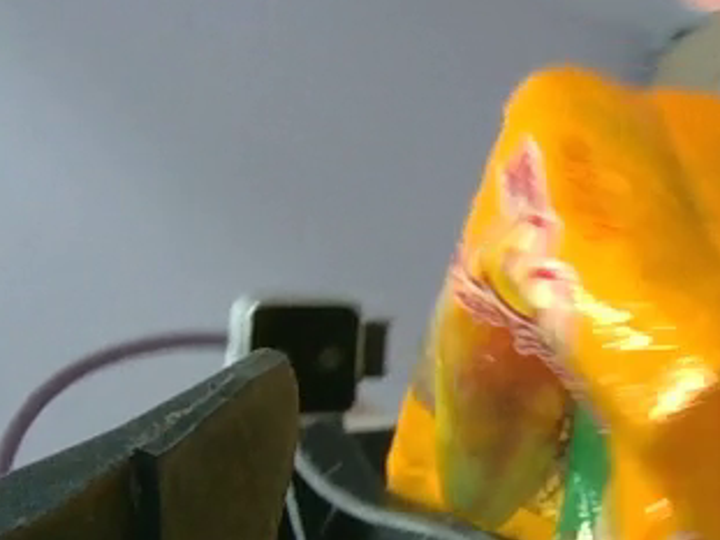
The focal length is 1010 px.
Estimate how far from the lens point x=522, y=22 is. In mm, please. It's about 947 millimeters away.
the depth at point x=452, y=480 in mm? It's roughly 266 millimeters from the lens.
How distant is point x=522, y=22 from point x=436, y=478 in mm? Around 740 millimeters, point to point.
What's the depth of point x=436, y=478 in this frame in mm? About 281 millimeters from the camera.
Which is closer: point x=114, y=446, point x=262, y=56? The closer one is point x=114, y=446.
How far does point x=140, y=358 lie from the point of view of this shot in mm? Somewhere near 800 millimeters.
Has point x=253, y=163 got more than 1800 millimeters of space between it and the camera? Nope.
Tell me how far it is between point x=140, y=358 and point x=253, y=163. In mm, please. Just about 177 millimeters.
